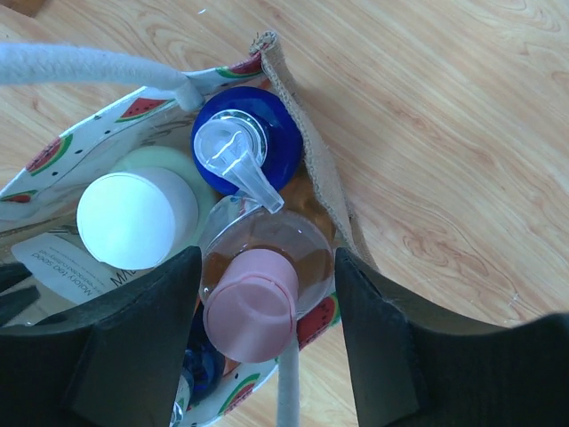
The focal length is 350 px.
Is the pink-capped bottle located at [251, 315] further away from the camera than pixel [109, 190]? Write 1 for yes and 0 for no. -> 0
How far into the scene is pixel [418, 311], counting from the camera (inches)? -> 3.1 in
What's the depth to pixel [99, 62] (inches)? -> 4.3 in
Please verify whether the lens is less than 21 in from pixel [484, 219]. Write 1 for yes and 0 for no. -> 1
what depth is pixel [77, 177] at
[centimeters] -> 21.5 cm
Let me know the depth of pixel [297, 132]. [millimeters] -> 156 mm
